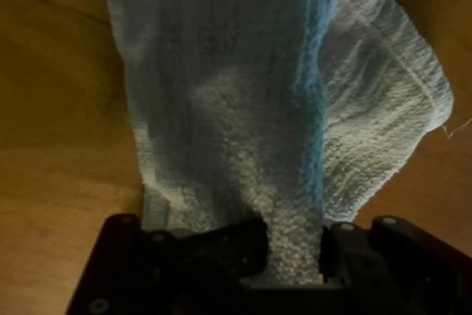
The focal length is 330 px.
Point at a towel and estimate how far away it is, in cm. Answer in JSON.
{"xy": [289, 95], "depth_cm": 11.7}
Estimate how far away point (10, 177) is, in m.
0.162
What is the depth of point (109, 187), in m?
0.175
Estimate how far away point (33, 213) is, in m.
0.173
